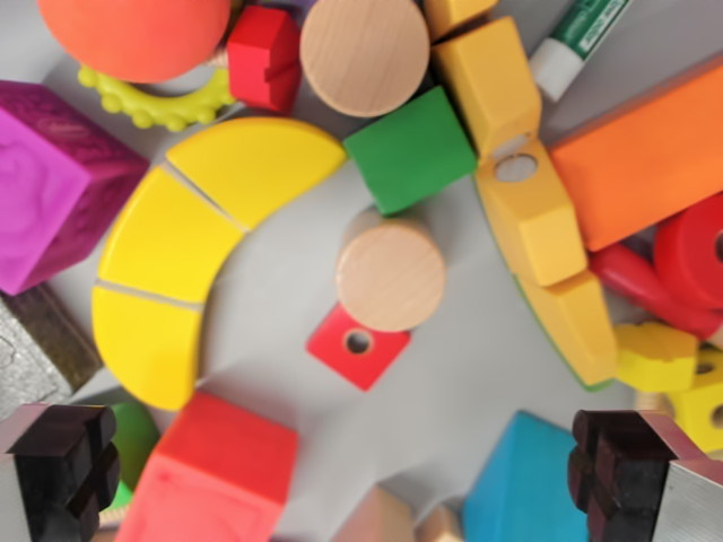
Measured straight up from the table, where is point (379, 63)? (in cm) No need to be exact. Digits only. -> 4
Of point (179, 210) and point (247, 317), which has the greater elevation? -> point (179, 210)
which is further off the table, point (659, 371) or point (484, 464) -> point (659, 371)
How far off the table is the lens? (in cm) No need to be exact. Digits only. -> 25
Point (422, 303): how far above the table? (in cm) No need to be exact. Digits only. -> 4
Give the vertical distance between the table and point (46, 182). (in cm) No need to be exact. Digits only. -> 5
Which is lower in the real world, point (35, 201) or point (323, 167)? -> point (323, 167)
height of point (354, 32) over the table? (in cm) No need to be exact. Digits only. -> 4
